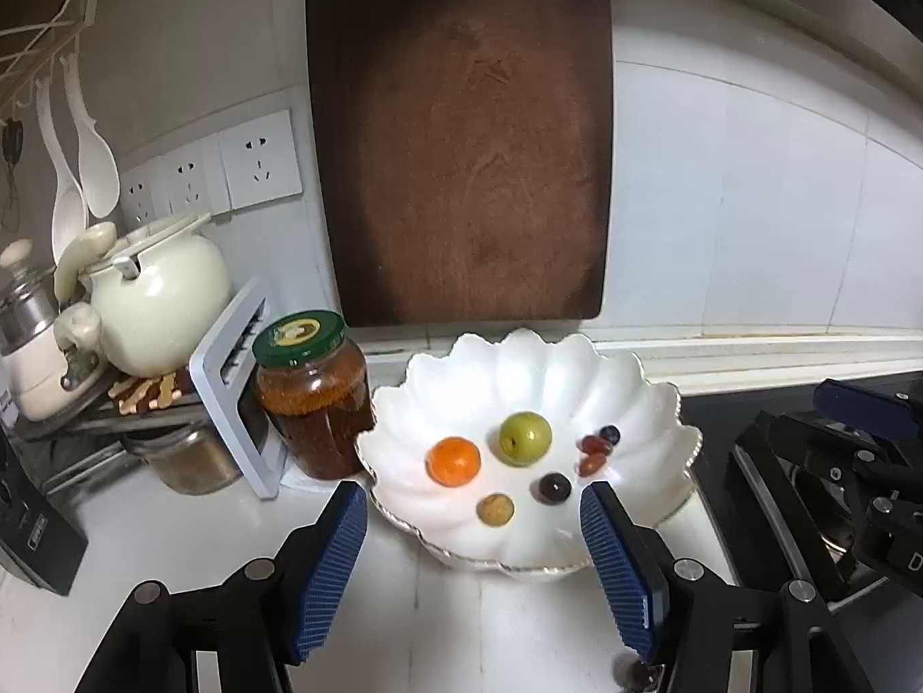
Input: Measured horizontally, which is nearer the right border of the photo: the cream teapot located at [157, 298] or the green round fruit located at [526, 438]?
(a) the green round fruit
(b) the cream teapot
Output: a
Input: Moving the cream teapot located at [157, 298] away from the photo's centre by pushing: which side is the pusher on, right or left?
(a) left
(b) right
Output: b
